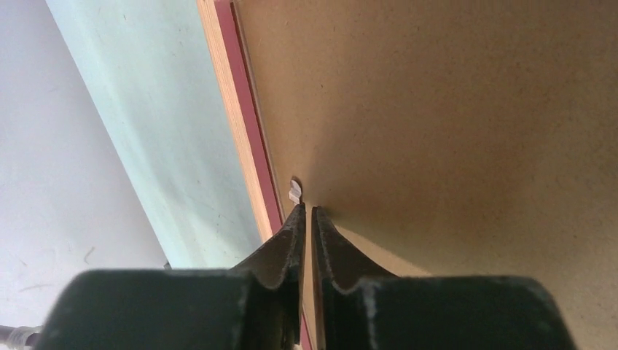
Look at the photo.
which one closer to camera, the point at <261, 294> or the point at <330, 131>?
The point at <261, 294> is nearer.
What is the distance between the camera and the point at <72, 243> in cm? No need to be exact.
That's 61 cm.
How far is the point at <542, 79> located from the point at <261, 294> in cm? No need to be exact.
Just about 7 cm.
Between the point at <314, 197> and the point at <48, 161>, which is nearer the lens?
The point at <314, 197> is nearer the lens.
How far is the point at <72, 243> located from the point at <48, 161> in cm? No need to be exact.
Straight line: 17 cm.
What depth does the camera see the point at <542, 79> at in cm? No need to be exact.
7 cm.
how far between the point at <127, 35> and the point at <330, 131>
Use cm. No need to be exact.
~24 cm
